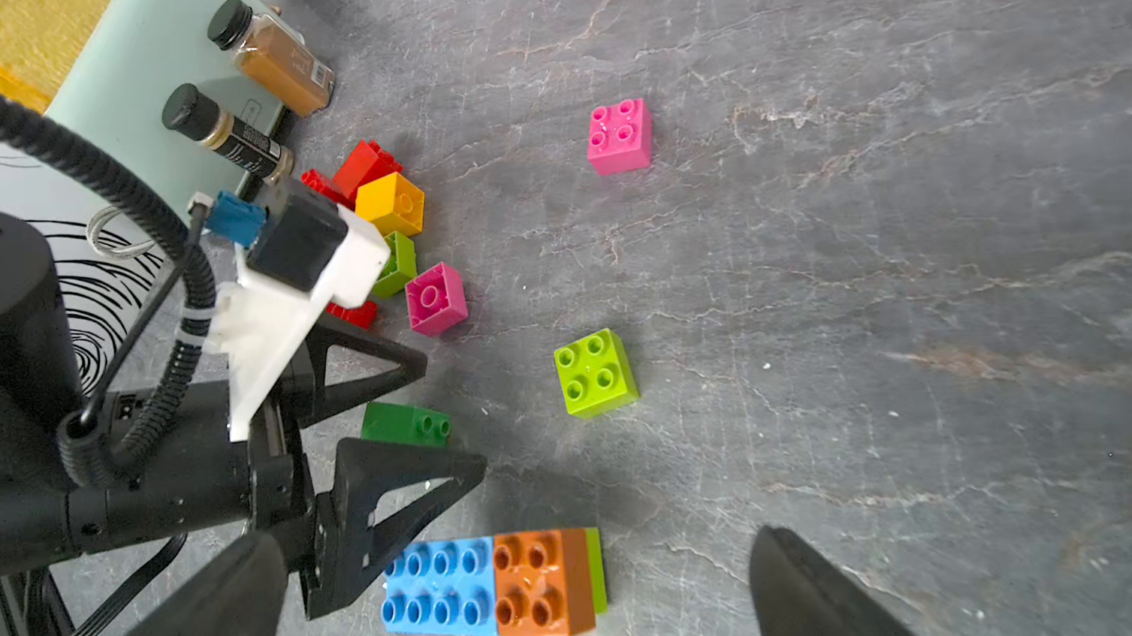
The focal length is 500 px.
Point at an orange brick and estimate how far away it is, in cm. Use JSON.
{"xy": [541, 562], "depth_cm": 19.7}
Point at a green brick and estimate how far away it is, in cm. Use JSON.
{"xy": [597, 381], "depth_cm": 23.9}
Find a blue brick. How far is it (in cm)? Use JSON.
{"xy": [442, 575], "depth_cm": 21.8}
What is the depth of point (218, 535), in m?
0.373
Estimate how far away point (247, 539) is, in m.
0.090
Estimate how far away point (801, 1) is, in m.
0.277
